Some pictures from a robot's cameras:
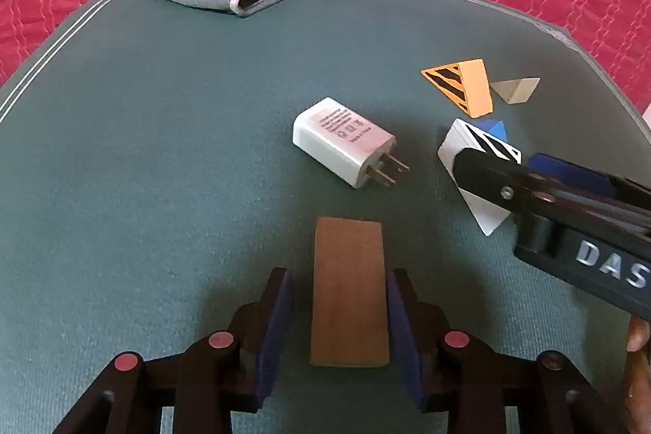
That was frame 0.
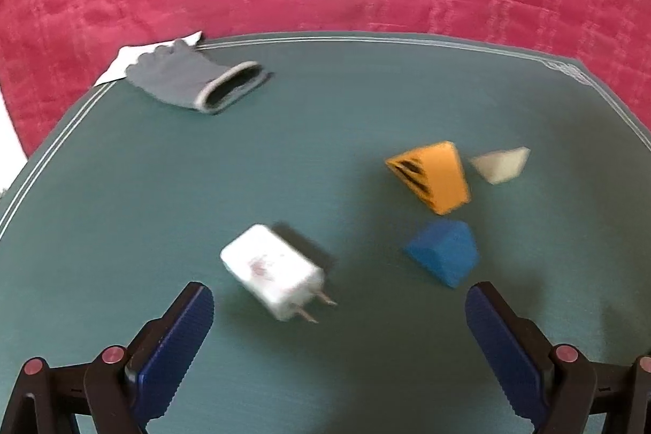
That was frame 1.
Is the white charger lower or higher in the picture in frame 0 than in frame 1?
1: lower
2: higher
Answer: 2
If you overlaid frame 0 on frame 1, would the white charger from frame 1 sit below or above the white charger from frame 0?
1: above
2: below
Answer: 2
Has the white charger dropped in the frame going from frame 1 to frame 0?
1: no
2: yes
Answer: 1
